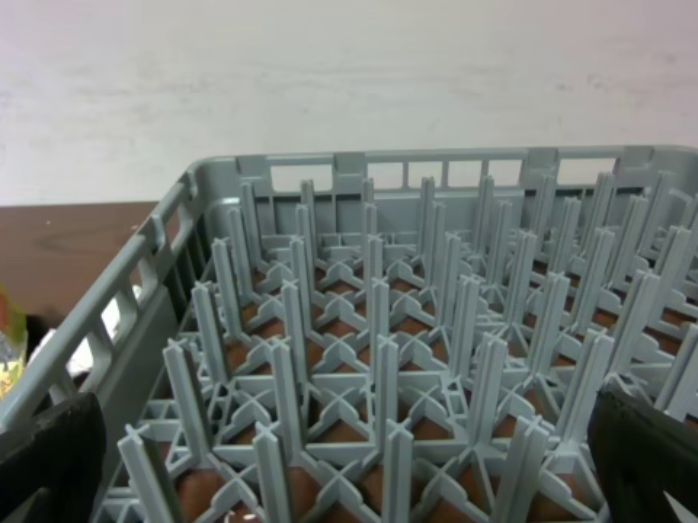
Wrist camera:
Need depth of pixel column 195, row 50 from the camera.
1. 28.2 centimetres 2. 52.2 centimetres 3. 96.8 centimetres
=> 2.
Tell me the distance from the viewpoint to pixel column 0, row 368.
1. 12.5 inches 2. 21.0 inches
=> 1.
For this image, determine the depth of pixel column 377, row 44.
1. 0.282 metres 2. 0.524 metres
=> 2.
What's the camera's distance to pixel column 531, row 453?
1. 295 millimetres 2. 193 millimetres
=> 2.
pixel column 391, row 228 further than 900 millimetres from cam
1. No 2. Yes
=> 1.
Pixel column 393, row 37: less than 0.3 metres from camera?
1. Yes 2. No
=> 2.
